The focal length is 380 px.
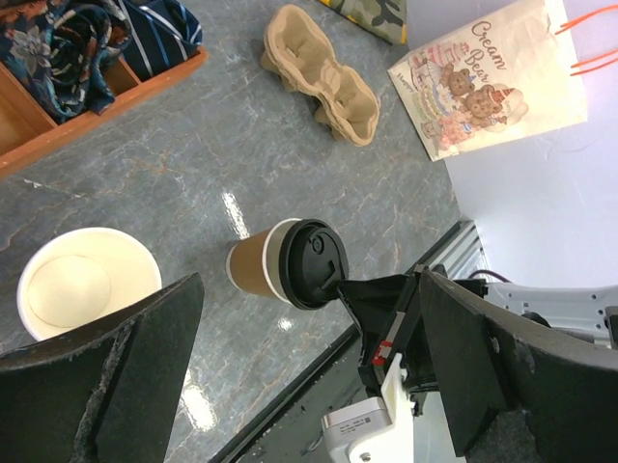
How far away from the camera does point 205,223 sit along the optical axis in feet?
1.388

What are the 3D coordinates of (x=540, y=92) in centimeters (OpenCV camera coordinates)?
(36.9, -23.0, 61.2)

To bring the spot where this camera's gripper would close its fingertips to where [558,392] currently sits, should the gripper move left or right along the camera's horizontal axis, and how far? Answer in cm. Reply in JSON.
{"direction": "right", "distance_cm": 4.4}

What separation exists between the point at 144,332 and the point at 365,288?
0.876 ft

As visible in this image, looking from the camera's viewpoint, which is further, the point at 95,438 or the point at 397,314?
the point at 397,314

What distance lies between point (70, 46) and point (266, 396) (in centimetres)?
40.1

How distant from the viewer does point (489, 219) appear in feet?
2.898

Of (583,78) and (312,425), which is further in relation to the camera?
(583,78)

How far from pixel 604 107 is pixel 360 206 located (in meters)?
0.476

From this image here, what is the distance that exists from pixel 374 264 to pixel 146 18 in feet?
1.489

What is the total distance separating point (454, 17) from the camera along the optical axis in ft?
2.418

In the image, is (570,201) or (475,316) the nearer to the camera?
(475,316)

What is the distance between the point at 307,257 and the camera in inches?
13.67

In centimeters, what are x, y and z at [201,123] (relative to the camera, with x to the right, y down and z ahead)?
(-13.0, -12.5, 43.4)

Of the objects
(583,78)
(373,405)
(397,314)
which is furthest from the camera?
(583,78)

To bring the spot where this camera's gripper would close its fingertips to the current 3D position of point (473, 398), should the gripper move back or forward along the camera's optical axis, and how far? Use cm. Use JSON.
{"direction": "back", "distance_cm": 5.0}

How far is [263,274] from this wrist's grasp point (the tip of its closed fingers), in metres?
0.220

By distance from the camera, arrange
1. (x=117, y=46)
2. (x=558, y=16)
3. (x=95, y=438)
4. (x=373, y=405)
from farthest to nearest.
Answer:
(x=558, y=16)
(x=117, y=46)
(x=373, y=405)
(x=95, y=438)

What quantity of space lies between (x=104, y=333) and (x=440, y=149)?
77.0 centimetres

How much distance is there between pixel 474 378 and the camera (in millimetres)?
99

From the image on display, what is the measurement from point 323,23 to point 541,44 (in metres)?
0.334

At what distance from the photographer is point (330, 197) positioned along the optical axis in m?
0.571

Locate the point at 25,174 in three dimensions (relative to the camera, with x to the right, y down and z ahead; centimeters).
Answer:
(-24.3, -4.9, 31.5)

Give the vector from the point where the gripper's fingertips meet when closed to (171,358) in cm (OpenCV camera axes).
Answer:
(-4.3, 2.0, -3.3)

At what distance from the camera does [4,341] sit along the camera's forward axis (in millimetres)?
292

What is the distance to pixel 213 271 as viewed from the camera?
42.4cm

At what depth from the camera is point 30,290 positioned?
0.298 m
